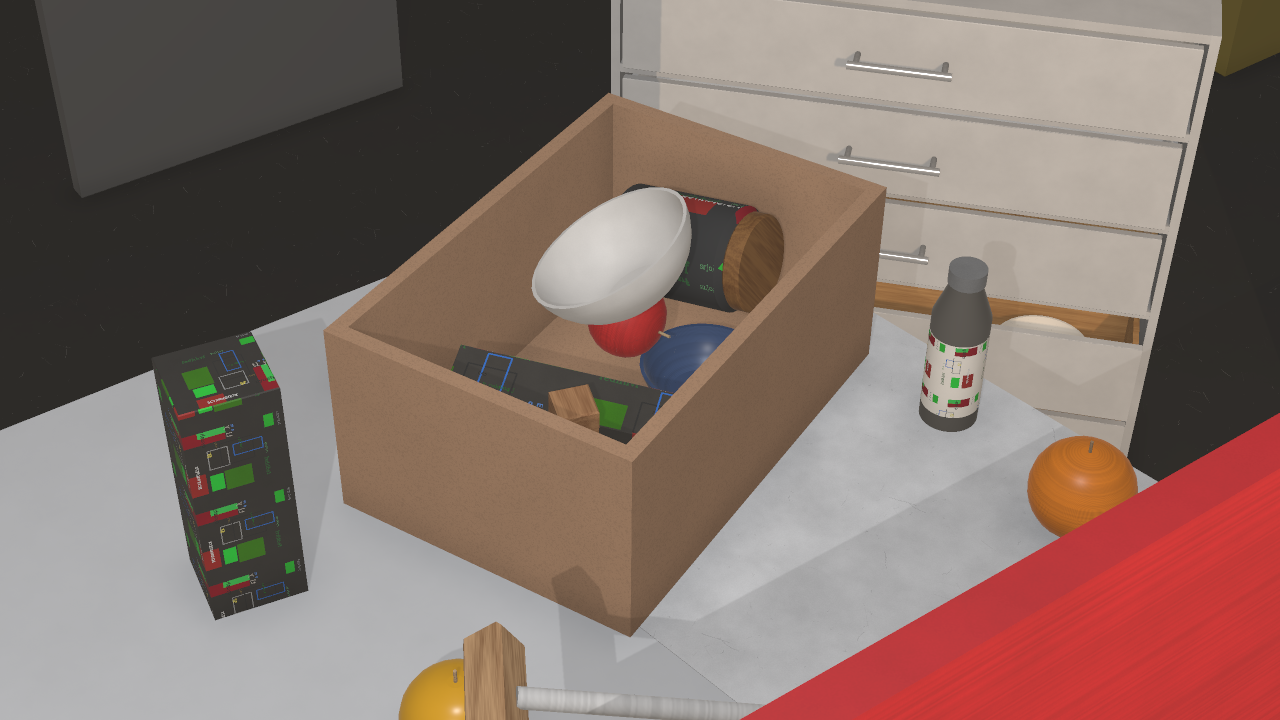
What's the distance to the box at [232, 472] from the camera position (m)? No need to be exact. That's 1.3 m.
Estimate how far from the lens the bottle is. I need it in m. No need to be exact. The bottle sits about 1.5 m away.
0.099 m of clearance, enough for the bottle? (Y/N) Y
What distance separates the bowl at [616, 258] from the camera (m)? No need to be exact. 1.6 m, roughly.
